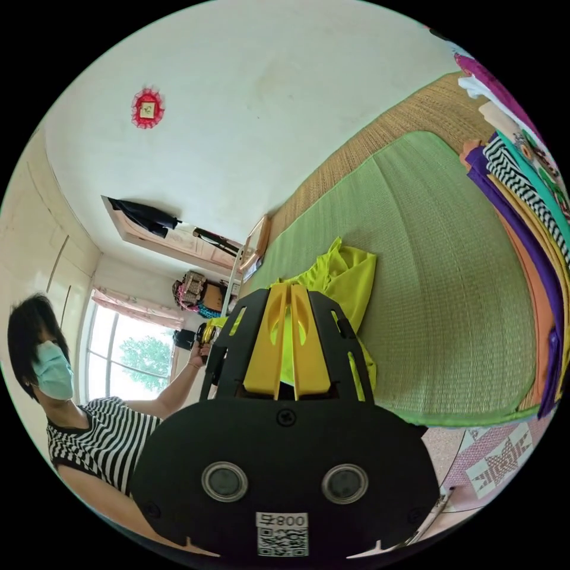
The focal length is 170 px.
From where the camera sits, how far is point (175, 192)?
132.2 cm

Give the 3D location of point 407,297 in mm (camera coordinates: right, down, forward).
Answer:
(315, 16, 352)

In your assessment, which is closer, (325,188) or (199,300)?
(325,188)

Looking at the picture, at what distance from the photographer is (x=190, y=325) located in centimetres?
393.1

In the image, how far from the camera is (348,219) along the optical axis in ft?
2.079

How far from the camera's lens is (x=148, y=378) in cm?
332.7

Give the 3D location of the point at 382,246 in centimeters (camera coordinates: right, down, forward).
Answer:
(31.3, -14.3, 46.2)

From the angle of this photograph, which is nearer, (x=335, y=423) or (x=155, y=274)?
(x=335, y=423)

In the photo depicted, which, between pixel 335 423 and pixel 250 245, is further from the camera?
pixel 250 245

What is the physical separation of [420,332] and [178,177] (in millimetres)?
1904

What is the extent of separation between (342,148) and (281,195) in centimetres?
66.4

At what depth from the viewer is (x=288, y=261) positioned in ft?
3.310

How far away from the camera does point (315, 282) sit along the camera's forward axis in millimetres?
704

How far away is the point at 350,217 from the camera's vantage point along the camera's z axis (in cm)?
62.5

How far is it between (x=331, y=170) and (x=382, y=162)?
430 mm

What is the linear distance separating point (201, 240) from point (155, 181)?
4.053 feet

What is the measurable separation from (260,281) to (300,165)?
0.947 meters

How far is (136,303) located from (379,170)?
4.999 m

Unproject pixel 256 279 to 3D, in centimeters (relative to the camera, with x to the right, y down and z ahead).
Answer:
(-22.8, -10.6, 143.7)

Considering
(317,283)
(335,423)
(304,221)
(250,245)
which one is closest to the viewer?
(335,423)

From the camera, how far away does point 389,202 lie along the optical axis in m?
0.459

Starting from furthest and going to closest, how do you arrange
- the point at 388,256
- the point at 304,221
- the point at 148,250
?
1. the point at 148,250
2. the point at 304,221
3. the point at 388,256

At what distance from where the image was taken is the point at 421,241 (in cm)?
34.3
